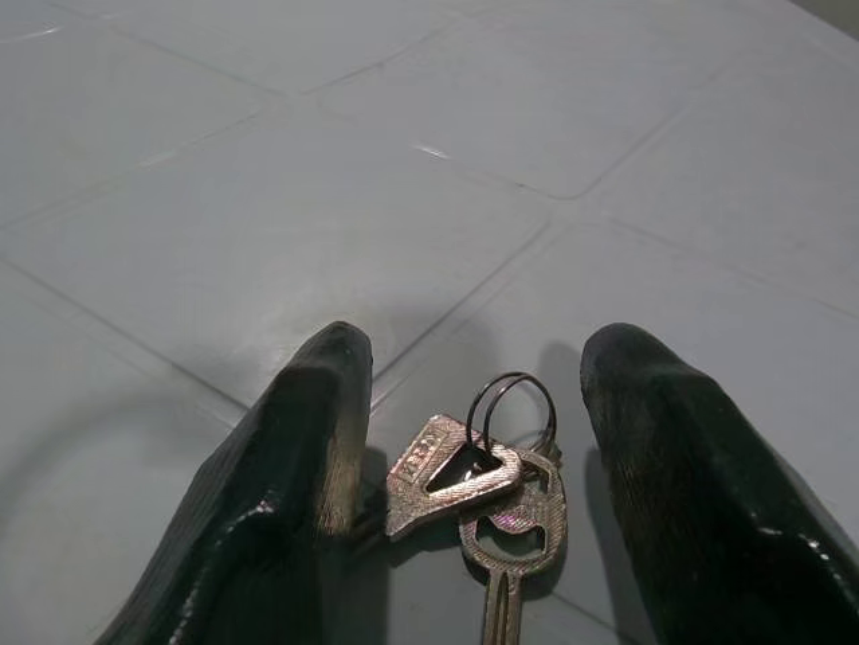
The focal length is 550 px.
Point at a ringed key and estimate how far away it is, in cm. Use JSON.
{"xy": [529, 509], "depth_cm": 10.0}
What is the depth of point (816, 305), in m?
0.148
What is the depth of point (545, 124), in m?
0.202
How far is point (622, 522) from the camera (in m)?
0.092
